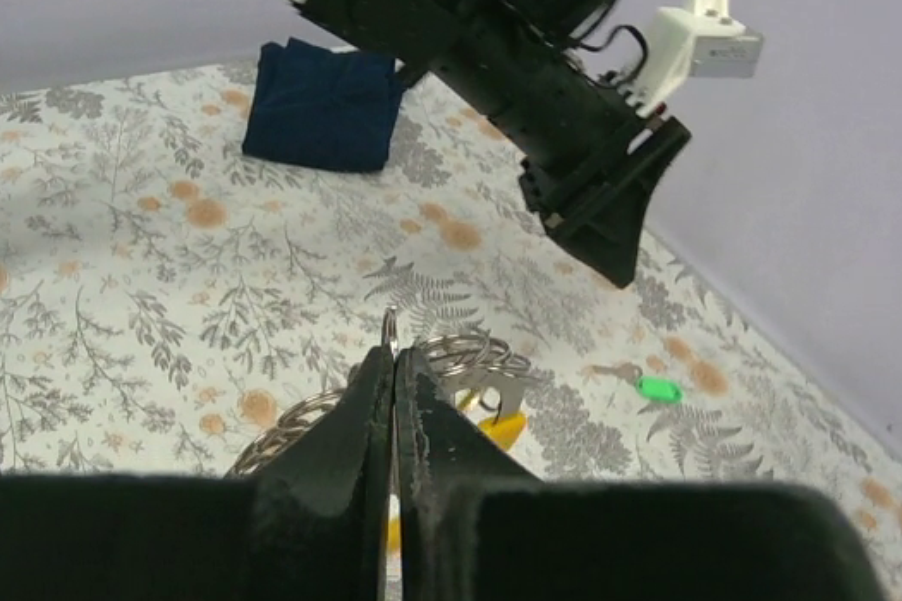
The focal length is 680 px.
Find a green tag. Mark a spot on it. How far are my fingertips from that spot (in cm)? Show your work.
Where the fingertips would meet: at (398, 358), depth ≈ 14.9 cm
Green tag: at (653, 387), depth ≈ 64.5 cm
Ahead = object depth - fingertip depth = 64.5 - 14.9 = 49.6 cm
Right of the fingertips ≈ 24.3 cm
Down from the fingertips ≈ 9.0 cm
Total distance = √(ahead² + right² + down²) = √(49.6² + 24.3² + 9.0²) = 56.0 cm
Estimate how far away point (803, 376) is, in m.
0.709
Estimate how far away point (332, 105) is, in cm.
77.5
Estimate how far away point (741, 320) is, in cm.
74.5
